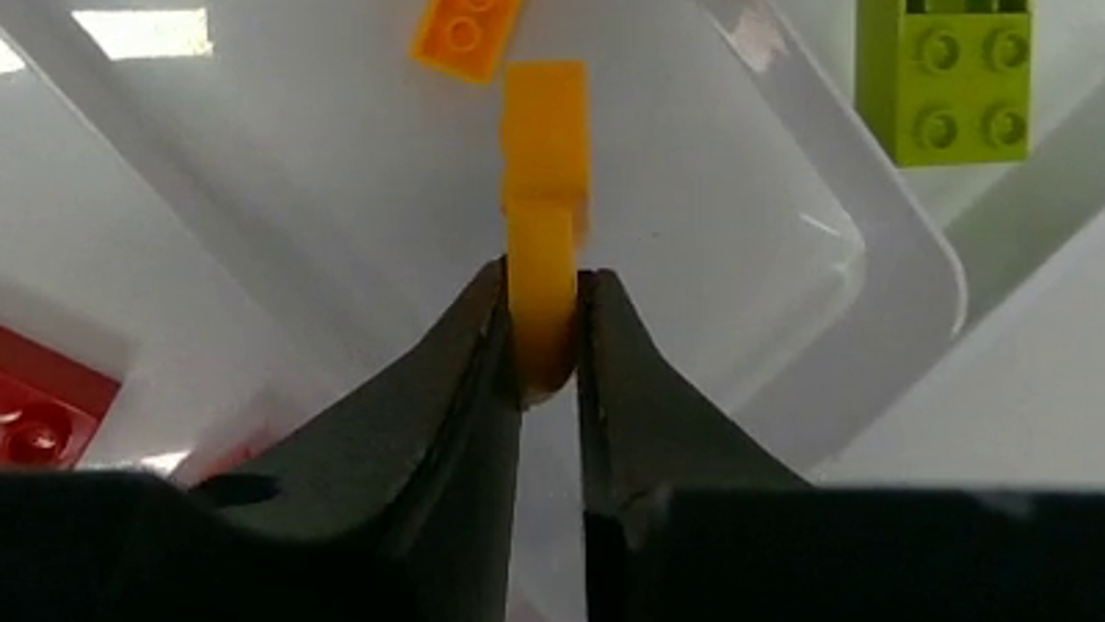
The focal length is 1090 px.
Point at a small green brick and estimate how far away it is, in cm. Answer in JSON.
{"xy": [943, 26], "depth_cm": 22.3}
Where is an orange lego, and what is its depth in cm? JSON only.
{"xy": [471, 17], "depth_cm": 20.8}
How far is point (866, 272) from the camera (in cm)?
24.1
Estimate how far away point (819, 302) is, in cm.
24.2
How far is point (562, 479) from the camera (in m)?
0.231
